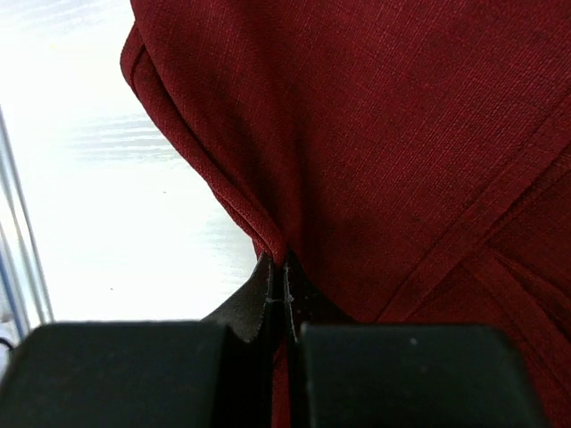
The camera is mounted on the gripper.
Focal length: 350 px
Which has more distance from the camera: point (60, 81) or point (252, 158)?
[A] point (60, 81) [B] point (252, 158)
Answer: [A] point (60, 81)
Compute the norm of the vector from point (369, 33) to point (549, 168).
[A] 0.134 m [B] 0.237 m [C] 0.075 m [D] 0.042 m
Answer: [C] 0.075 m
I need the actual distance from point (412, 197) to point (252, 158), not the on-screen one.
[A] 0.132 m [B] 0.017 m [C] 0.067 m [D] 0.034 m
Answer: [C] 0.067 m
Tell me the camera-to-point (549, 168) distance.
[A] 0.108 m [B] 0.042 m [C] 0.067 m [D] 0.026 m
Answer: [A] 0.108 m
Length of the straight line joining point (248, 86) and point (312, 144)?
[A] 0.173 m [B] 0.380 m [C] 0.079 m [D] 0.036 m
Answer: [D] 0.036 m
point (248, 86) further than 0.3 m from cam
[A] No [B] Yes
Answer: [A] No
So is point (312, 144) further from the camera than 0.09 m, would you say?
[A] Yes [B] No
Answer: [A] Yes
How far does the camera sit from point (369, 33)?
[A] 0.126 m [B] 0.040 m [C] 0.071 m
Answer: [A] 0.126 m
